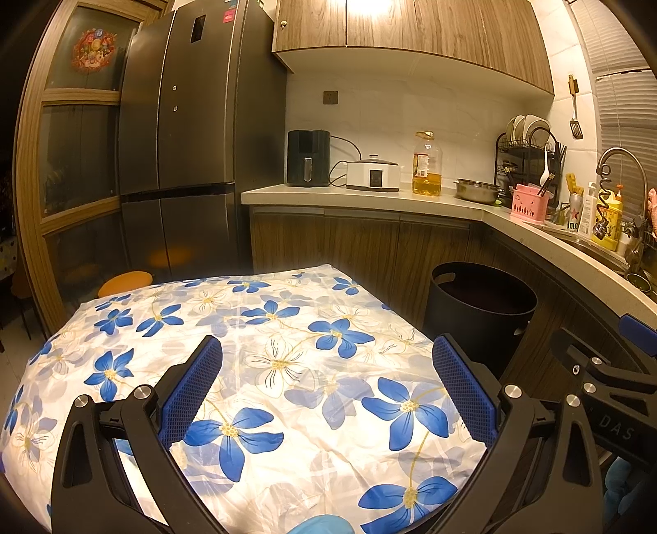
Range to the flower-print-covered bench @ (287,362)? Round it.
13 in

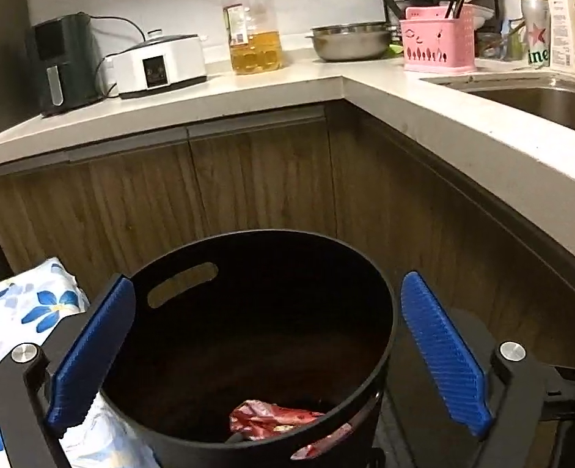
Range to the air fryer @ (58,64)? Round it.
34 in

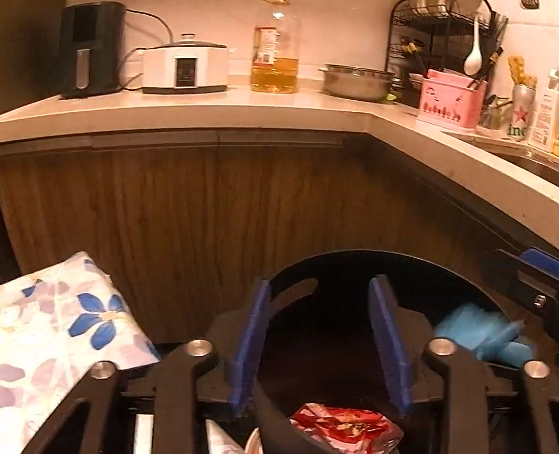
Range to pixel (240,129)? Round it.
27 in

